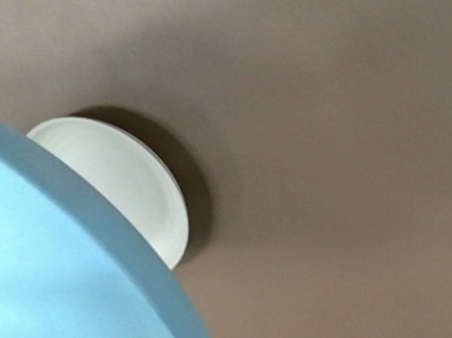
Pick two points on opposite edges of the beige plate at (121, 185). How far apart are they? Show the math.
True size ≈ 16.7 cm
Edges: (62, 117), (188, 235)
Size in the image = √((188 − 62)² + (235 − 117)²) = 173 px
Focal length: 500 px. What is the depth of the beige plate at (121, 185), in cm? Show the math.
Distance = focal length × true size ÷ size in the image = 500 × 16.7 ÷ 173 = 48.3 cm
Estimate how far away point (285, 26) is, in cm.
39.3
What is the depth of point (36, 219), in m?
0.143
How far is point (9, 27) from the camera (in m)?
0.464
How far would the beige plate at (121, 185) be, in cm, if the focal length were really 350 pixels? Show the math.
Distance = focal length × true size ÷ size in the image = 350 × 16.7 ÷ 173 = 33.8 cm
